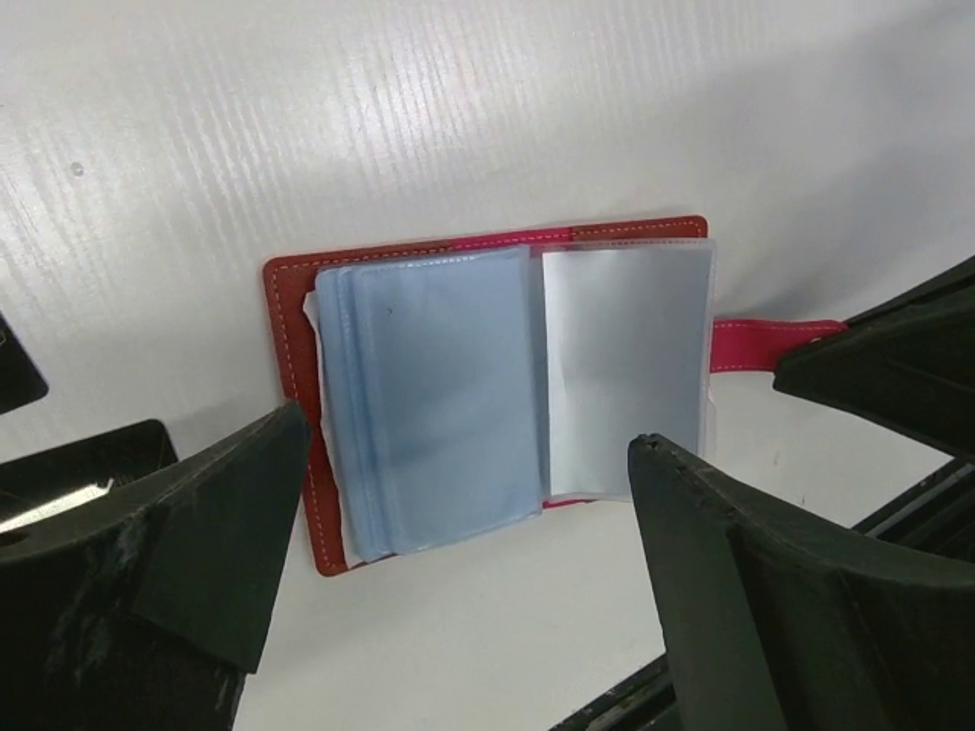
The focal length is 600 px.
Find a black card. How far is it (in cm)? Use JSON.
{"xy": [110, 460], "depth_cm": 16.5}
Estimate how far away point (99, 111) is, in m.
0.148
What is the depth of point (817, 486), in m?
0.305
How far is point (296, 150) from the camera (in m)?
0.168
